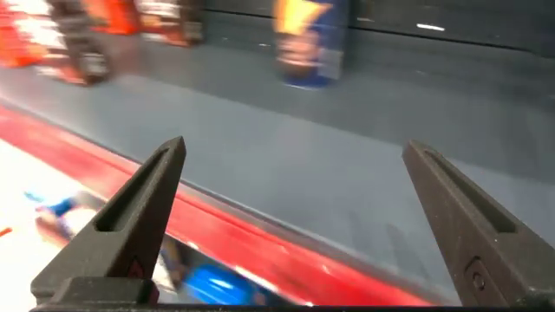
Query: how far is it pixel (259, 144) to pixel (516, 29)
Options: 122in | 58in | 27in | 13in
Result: 13in
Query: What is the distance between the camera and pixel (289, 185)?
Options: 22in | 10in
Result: 10in
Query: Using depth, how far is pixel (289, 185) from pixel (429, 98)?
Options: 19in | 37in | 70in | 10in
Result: 10in
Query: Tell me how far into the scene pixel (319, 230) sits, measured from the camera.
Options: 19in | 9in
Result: 9in
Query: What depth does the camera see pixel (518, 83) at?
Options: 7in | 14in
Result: 14in
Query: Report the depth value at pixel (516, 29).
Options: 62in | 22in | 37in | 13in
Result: 13in
